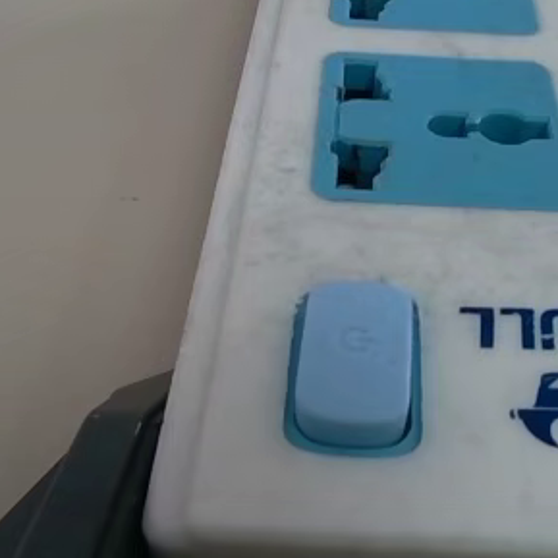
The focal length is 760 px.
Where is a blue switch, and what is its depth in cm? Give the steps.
Pixel: (356, 354)
Edge pixels: (298, 365), (414, 365)
Apparent size = 414 - 298 = 116 px
True size: about 1.1 cm
Distance = focal length * true size / apparent size = 760 * 1.1 / 116 = 7.2 cm
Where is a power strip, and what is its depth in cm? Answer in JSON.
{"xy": [450, 441], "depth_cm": 6.9}
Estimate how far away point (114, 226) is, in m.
0.138
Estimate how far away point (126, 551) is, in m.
0.063
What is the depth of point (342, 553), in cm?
6.4
